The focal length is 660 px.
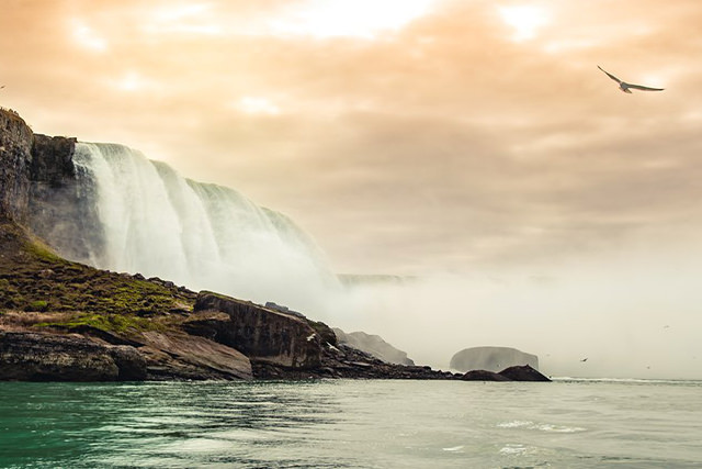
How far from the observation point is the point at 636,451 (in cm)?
2238

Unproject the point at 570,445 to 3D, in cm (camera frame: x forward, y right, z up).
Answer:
(2398, 799, -765)

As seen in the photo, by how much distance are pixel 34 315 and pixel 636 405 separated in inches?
2384

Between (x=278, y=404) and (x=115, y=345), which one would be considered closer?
(x=278, y=404)

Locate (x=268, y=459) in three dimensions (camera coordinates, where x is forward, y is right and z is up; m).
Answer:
(18.97, -2.38, -6.46)

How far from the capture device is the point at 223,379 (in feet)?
241

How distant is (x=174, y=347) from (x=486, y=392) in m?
34.8

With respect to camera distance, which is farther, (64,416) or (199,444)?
(64,416)

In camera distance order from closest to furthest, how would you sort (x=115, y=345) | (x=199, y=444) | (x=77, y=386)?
(x=199, y=444) < (x=77, y=386) < (x=115, y=345)

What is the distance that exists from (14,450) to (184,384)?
43.1m

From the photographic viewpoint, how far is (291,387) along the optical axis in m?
65.4

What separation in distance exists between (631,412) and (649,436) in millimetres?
18562

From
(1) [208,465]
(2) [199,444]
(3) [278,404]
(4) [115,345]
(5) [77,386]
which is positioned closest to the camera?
(1) [208,465]

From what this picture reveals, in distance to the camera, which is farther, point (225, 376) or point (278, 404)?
point (225, 376)

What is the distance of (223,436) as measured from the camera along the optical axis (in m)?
24.0

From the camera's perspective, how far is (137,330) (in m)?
72.1

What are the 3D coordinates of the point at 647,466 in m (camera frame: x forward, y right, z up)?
(19.19, 8.62, -6.73)

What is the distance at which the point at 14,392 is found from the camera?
4322 cm

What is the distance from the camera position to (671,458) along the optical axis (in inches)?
818

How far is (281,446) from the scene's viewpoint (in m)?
21.8

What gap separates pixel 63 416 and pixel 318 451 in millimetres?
14266

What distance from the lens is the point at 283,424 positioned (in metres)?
29.1

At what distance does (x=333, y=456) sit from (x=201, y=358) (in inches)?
2210
